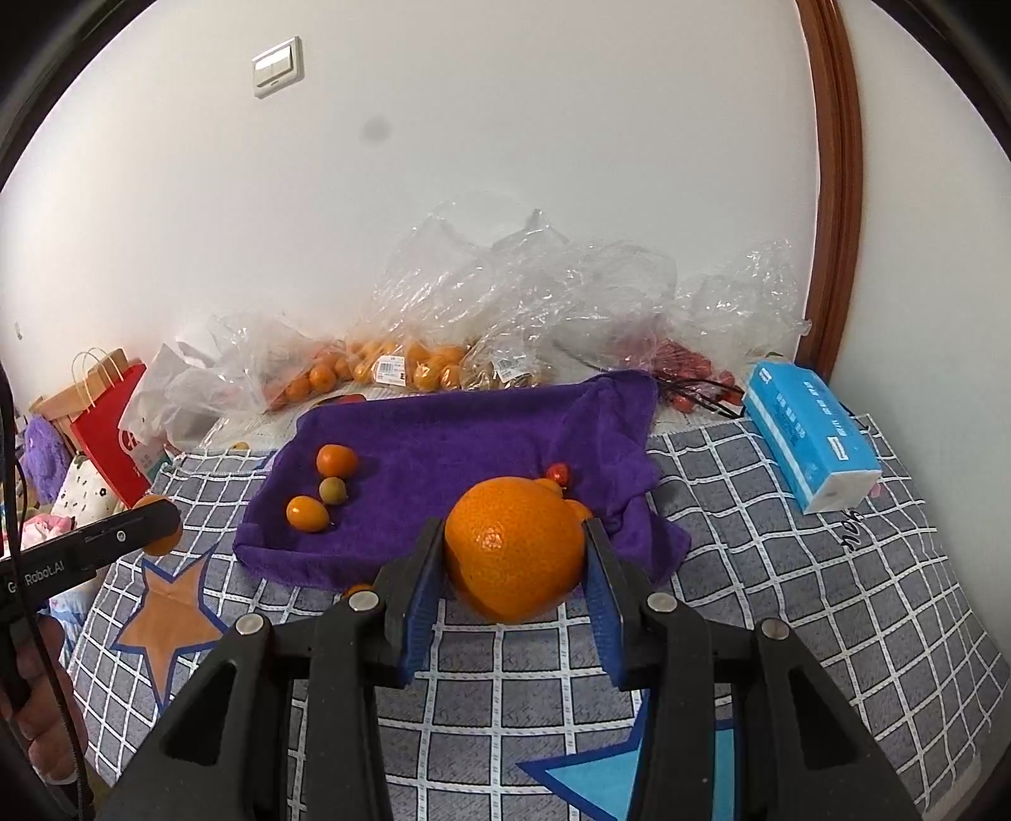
Which would be the incorrect pick if the instruction was 'take the one on the left in this view', the tissue pack or the larger orange at (514, 550)? the tissue pack
Would a hand coming straight in from the right edge of the frame pass the larger orange at (514, 550)'s horizontal position before reaching the tissue pack's? no
